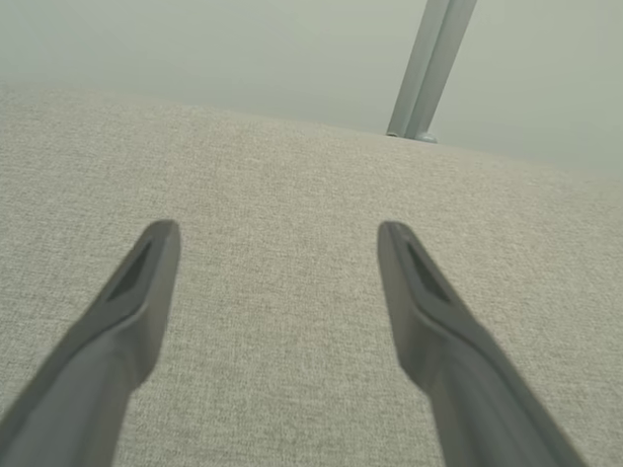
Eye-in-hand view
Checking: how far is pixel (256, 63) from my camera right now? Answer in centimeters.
73.4
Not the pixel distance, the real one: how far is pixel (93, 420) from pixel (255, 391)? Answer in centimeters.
15.5
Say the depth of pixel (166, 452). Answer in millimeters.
187
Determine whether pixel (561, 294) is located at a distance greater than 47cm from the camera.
No.
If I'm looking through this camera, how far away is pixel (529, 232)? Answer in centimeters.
36.4
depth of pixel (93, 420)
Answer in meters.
0.065
